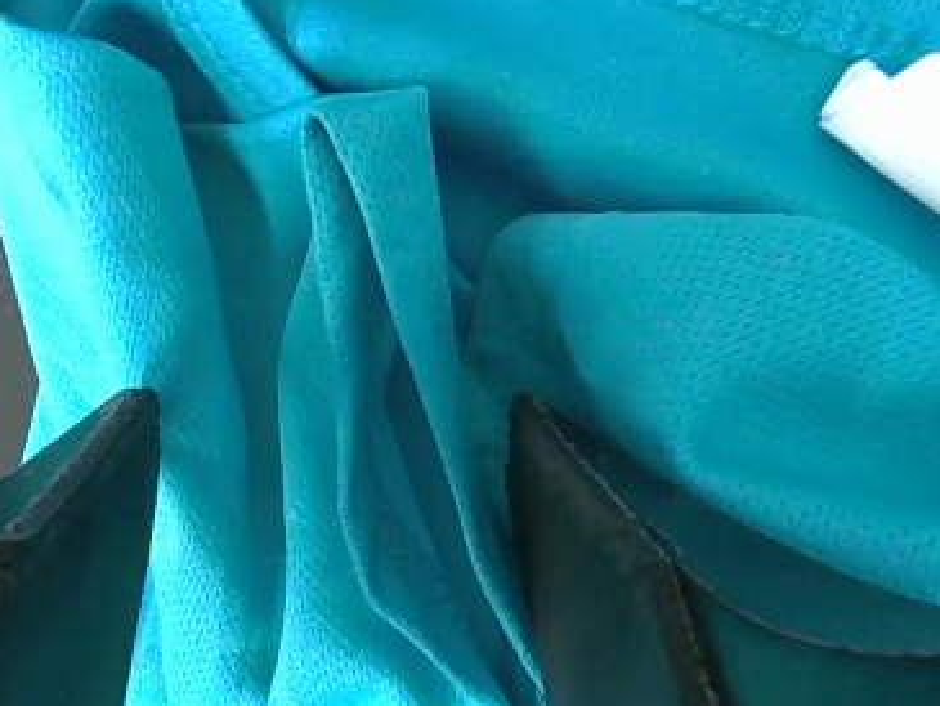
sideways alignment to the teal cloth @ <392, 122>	Right 9 mm
